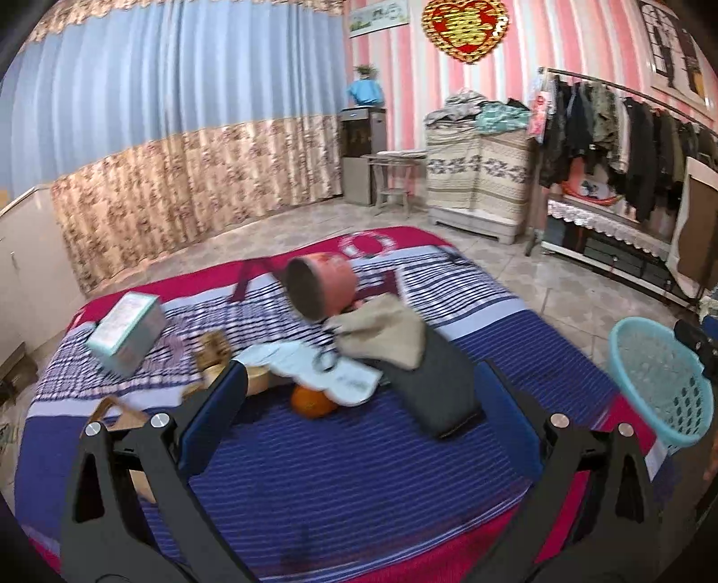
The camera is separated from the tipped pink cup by 28.9 centimetres.
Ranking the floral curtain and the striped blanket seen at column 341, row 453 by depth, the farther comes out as the floral curtain.
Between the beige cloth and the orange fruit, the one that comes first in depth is the orange fruit.
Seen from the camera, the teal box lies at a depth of 23.2 centimetres.
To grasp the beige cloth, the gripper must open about 9.0 centimetres.
